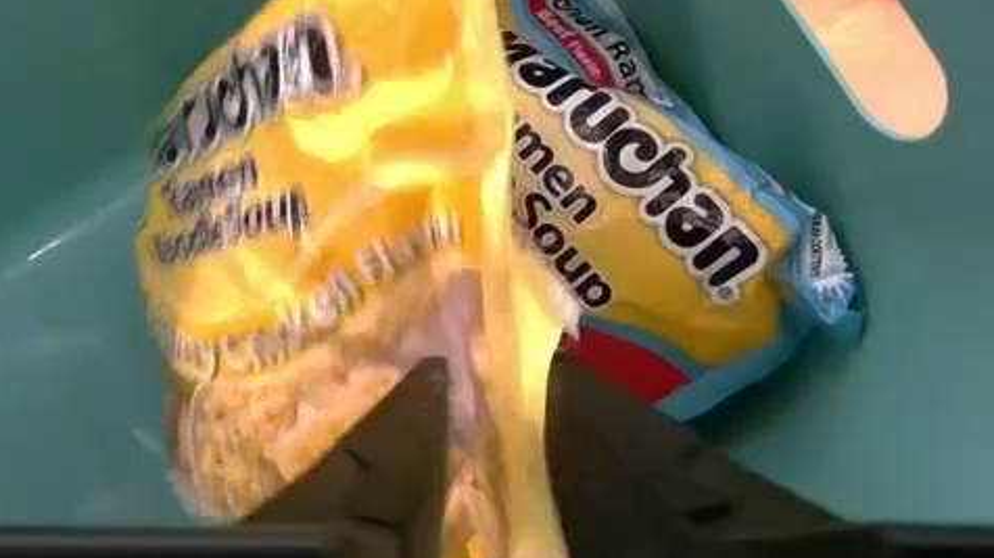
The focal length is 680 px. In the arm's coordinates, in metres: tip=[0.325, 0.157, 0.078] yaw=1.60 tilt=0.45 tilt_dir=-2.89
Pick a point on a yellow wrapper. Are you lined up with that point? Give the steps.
Yellow wrapper: at (495, 329)
Going straight down, the gripper lands at: (496, 381)
Offset right in the picture ≈ 0.000 m
Offset up in the picture ≈ 0.009 m
Picture right, in the arm's axes = (cos(yaw), sin(yaw)) = (cos(1.60), sin(1.60)) = (-0.029, 1.000)
Picture up, in the arm's axes = (-sin(yaw), cos(yaw)) = (-1.000, -0.029)
Move = offset right × picture right + offset up × picture up = 0.000 × (-0.029, 1.000) + 0.009 × (-1.000, -0.029) = (-0.009, 0.000) m
Goal = tip + move = (0.325, 0.157) + (-0.009, 0.000) = (0.316, 0.157) m
Length of the move = √((-0.009)² + 0.000²) = 0.009 m
Lined up (within 0.02 m)? 0.009 < 0.02, so yes
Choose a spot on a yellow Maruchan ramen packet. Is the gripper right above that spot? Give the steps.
Yellow Maruchan ramen packet: at (326, 195)
Going straight down, the gripper lands at: (496, 381)
Offset right in the picture ≈ -0.033 m
Offset up in the picture ≈ 0.035 m
Picture right, in the arm's axes = (cos(yaw), sin(yaw)) = (cos(1.60), sin(1.60)) = (-0.029, 1.000)
Picture up, in the arm's axes = (-sin(yaw), cos(yaw)) = (-1.000, -0.029)
Move = offset right × picture right + offset up × picture up = -0.033 × (-0.029, 1.000) + 0.035 × (-1.000, -0.029) = (-0.034, -0.034) m
Goal = tip + move = (0.325, 0.157) + (-0.034, -0.034) = (0.291, 0.123) m
Length of the move = √((-0.034)² + (-0.034)²) = 0.048 m
Lined up (within 0.02 m)? 0.048 ≥ 0.02, so no
